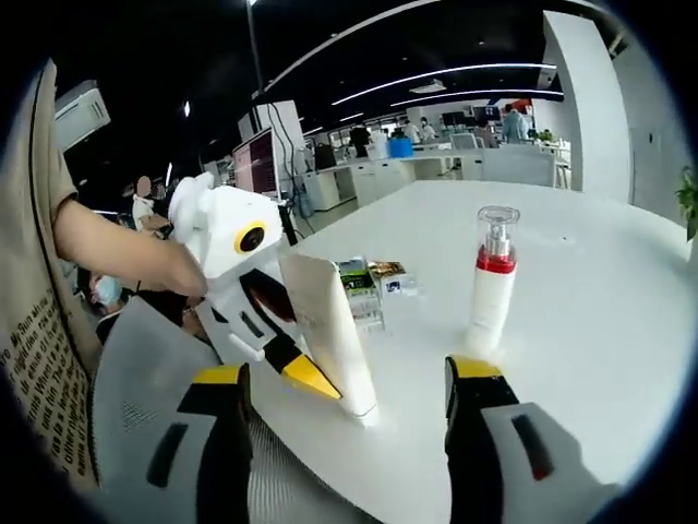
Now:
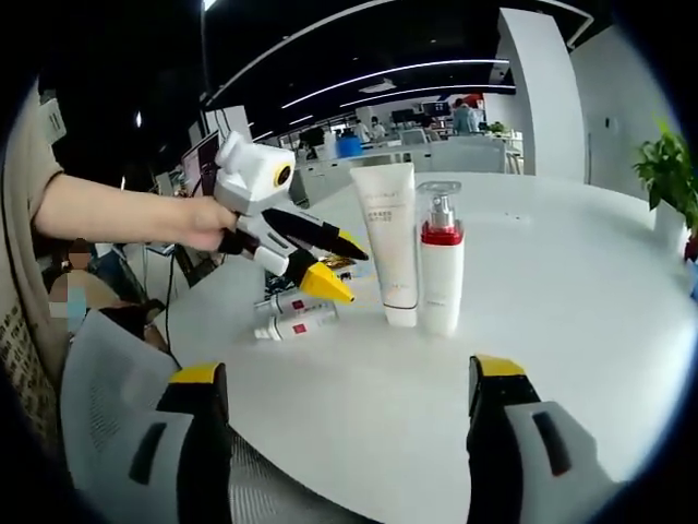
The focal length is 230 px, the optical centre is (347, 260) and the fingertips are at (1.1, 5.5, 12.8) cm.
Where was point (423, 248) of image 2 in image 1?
[476, 272]
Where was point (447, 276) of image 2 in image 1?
[496, 302]
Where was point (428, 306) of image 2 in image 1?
[473, 327]
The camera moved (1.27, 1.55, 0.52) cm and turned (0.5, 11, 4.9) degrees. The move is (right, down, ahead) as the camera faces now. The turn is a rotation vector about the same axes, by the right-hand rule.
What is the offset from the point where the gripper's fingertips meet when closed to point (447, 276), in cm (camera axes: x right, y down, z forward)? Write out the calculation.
Same point in image 1: (496, 302)
Lens distortion: too large to triangulate
Estimated depth ~ 19.6 cm
Right of the camera ~ 9.2 cm
Down from the camera ~ 1.4 cm
From the fingertips = (right, down, depth) - fingertips = (9.2, 1.4, 19.6) - (1.1, 5.5, 12.8) = (8.1, -4.1, 6.8) cm
Would closing now pinch that exact spot? no
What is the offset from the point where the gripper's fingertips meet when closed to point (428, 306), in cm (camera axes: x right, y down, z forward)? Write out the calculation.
Same point in image 1: (473, 327)
Lens distortion: too large to triangulate
Estimated depth ~ 22.7 cm
Right of the camera ~ 8.4 cm
Down from the camera ~ 4.7 cm
From the fingertips = (right, down, depth) - fingertips = (8.4, 4.7, 22.7) - (1.1, 5.5, 12.8) = (7.3, -0.8, 9.9) cm
Would closing now pinch that exact spot? no
